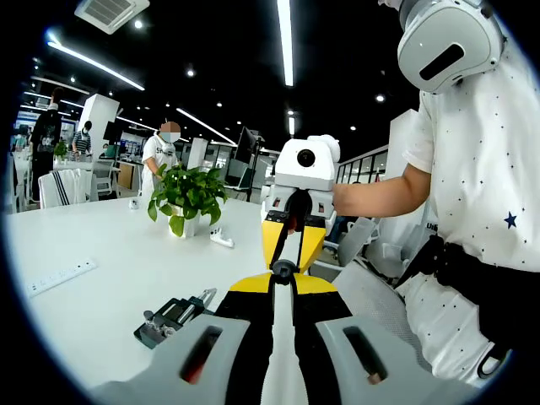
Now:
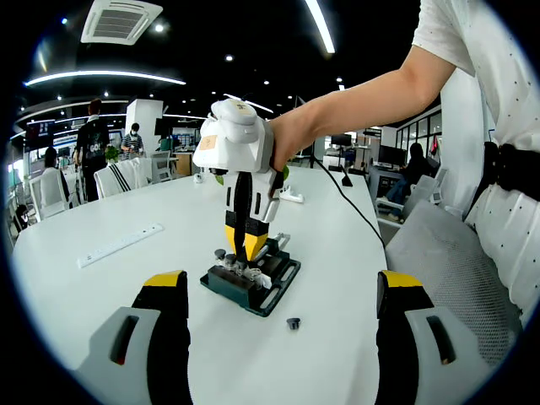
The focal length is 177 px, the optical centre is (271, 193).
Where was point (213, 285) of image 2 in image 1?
[147, 341]
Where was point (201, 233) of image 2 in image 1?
[131, 277]
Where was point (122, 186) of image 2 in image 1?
[62, 198]
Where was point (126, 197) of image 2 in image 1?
[65, 214]
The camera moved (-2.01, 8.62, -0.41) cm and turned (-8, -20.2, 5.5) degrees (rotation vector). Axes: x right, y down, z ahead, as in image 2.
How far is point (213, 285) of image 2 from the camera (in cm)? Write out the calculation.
Match in image 1: (147, 341)
Lens distortion: too large to triangulate
Depth by eye: about 24.1 cm
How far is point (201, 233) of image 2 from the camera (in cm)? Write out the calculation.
Match in image 1: (131, 277)
Lens distortion: too large to triangulate
Depth by eye: about 45.3 cm
